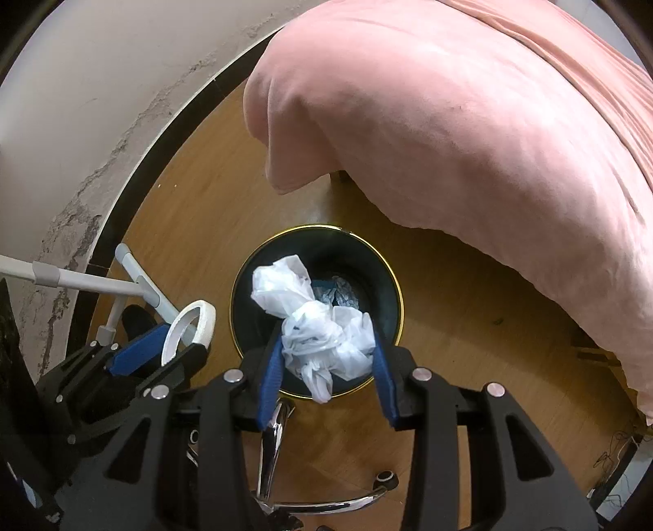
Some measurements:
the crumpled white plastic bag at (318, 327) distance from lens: 9.7 centimeters
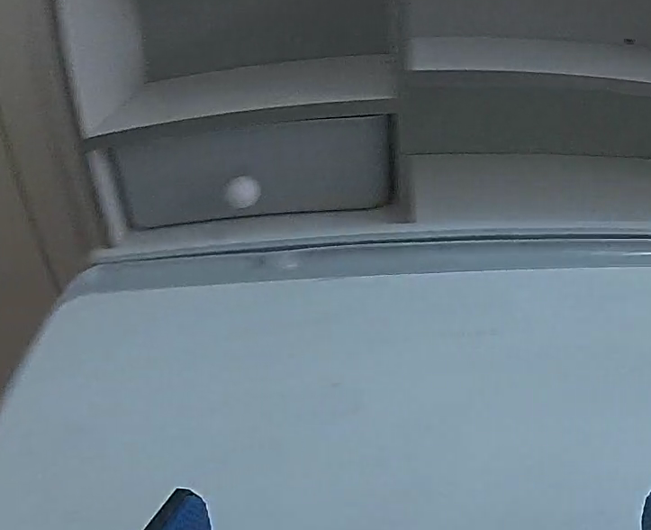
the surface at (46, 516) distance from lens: 24.2 centimeters
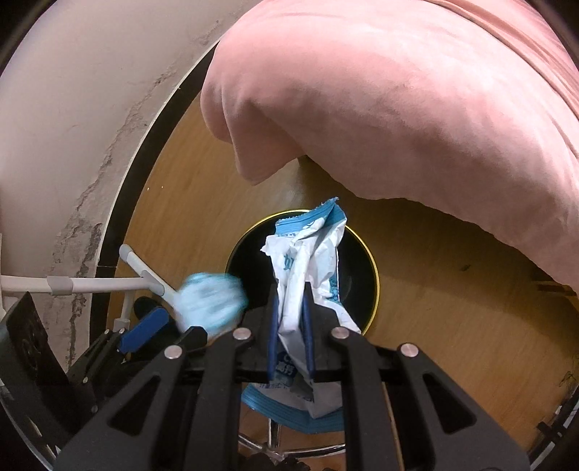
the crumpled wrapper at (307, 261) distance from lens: 12.4 centimeters
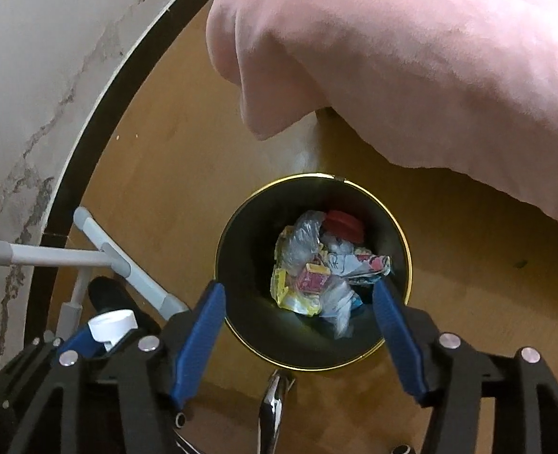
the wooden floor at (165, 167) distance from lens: 70.2 centimeters
